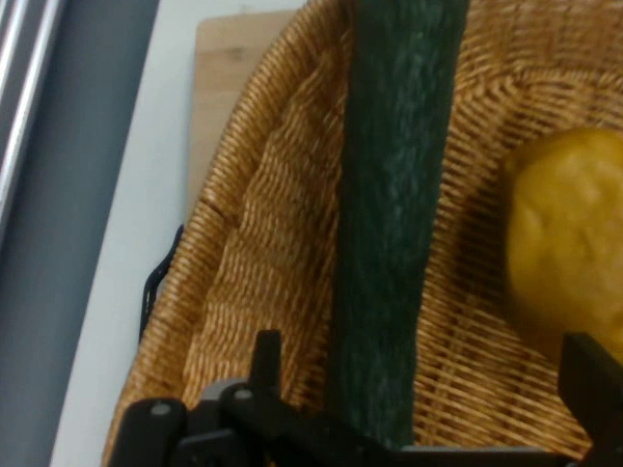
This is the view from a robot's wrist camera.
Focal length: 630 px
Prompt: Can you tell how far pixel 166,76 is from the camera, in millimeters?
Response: Approximately 349 millimeters

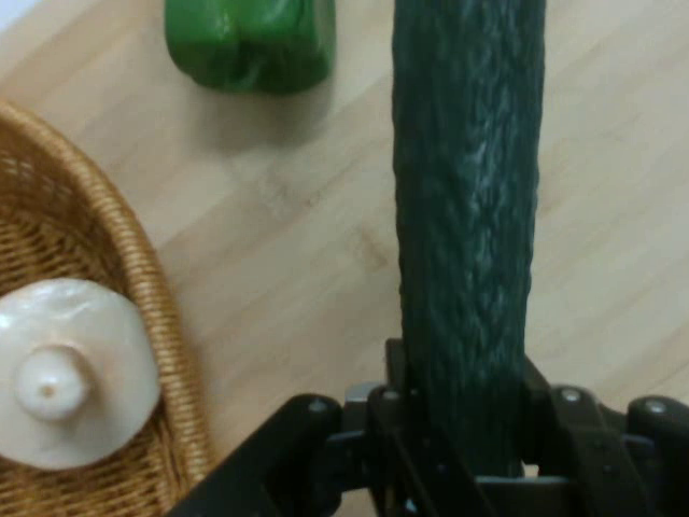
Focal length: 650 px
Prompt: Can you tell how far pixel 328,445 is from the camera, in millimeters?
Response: Approximately 129 millimeters

